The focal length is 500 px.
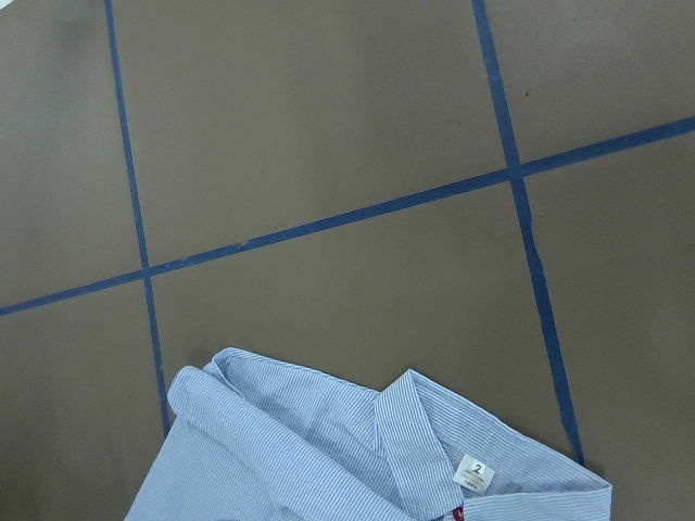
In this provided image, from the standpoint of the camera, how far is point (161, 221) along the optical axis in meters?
0.54

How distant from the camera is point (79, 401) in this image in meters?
0.58

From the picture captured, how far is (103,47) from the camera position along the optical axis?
1.917 feet

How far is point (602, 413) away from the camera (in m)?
0.36

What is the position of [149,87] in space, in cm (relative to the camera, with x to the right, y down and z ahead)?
(-22.0, -18.9, 55.2)

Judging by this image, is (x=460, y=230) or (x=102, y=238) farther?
(x=102, y=238)

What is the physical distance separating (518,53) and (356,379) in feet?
0.97

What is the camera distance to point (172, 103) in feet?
1.76

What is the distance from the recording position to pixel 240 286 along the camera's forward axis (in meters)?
0.49

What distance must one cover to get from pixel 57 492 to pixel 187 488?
211mm

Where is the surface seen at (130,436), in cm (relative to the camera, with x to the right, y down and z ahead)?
(-23.6, 19.3, 54.2)

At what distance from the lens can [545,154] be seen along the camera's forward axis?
1.250ft

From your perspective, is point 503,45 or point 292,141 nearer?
point 503,45

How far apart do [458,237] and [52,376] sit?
1.663ft

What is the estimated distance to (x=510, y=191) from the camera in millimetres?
391

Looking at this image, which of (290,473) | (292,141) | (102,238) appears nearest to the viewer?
(290,473)

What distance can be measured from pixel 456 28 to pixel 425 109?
0.07 metres

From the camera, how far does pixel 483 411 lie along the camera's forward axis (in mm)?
391

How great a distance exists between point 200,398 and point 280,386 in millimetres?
85

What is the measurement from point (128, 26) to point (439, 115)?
387 mm

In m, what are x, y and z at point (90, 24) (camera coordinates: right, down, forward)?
(-0.307, -0.279, 0.595)

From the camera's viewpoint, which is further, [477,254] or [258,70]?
[258,70]

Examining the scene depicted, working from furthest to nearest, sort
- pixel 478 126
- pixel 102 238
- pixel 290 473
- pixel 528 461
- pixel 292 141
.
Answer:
pixel 102 238 → pixel 292 141 → pixel 290 473 → pixel 478 126 → pixel 528 461
